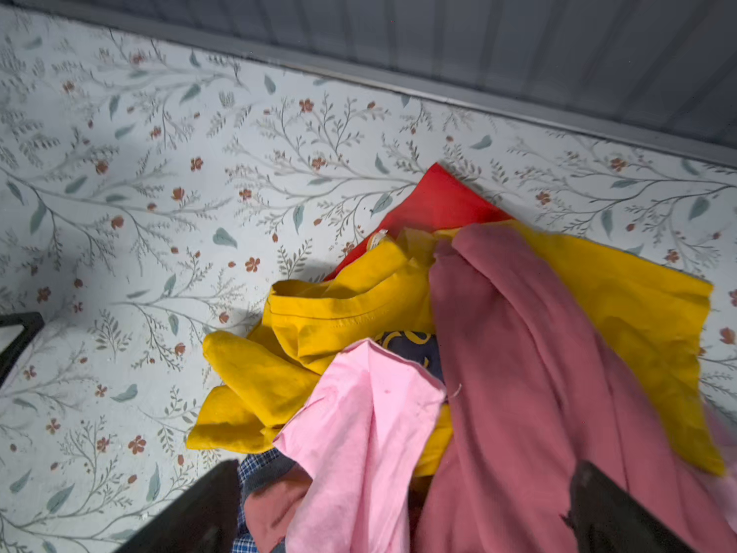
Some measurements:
To set a cup down right next to the dusty rose garment at 549,404, which side of the image should it go on, right or left? -> right
Which vertical line of a 3x3 composition grid lies farther from the yellow garment at 645,303: left or right? -> left
If this picture were projected onto a screen, which side would the yellow garment at 645,303 be on for the audience in front: right or left? -> right
